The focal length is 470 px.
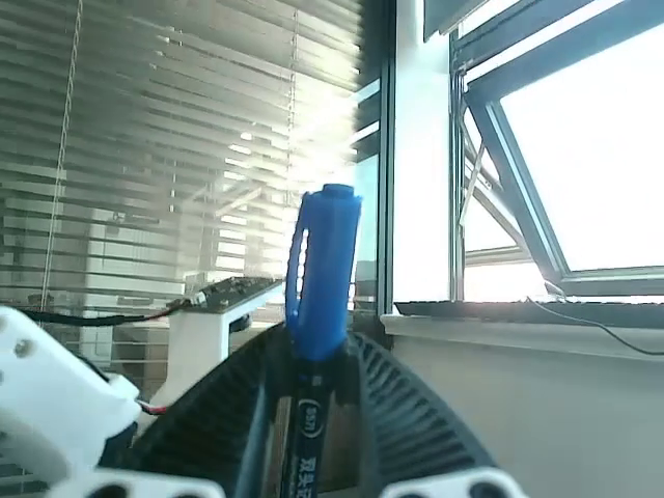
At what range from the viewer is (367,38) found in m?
0.98

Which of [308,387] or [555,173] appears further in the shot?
[555,173]

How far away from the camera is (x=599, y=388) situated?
50.6cm

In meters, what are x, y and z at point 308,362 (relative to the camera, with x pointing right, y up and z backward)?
(-0.010, -0.029, -0.121)

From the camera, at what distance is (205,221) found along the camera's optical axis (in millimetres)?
763

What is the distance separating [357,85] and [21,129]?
589 millimetres

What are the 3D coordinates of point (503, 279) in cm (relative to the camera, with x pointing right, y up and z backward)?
(35.3, -6.7, -104.5)

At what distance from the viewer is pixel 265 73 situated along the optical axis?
2.803 ft

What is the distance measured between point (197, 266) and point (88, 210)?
0.566ft

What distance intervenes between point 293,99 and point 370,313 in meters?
0.43

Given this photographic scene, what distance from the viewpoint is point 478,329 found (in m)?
0.63

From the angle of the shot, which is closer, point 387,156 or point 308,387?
point 308,387

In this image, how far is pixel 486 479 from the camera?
0.252ft

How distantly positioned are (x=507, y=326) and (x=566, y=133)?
54.5 centimetres

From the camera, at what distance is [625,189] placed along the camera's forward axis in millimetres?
842

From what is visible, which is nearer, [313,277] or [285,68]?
[313,277]

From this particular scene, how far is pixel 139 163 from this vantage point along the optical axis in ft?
2.37
